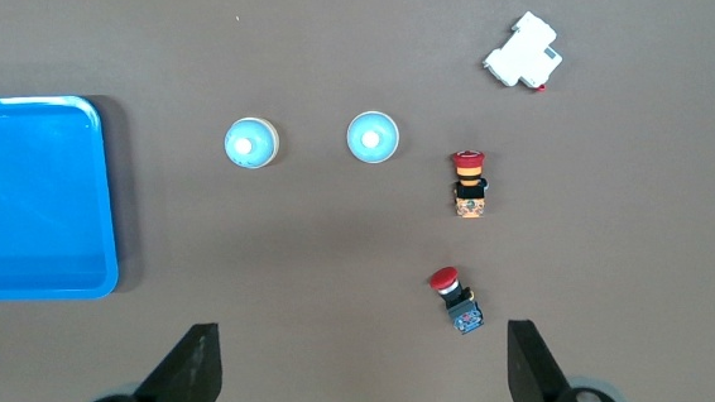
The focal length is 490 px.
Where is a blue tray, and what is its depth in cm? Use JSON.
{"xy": [52, 239], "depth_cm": 65.5}
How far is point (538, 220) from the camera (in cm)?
61.6
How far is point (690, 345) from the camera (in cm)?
62.6
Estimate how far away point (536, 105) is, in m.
0.596
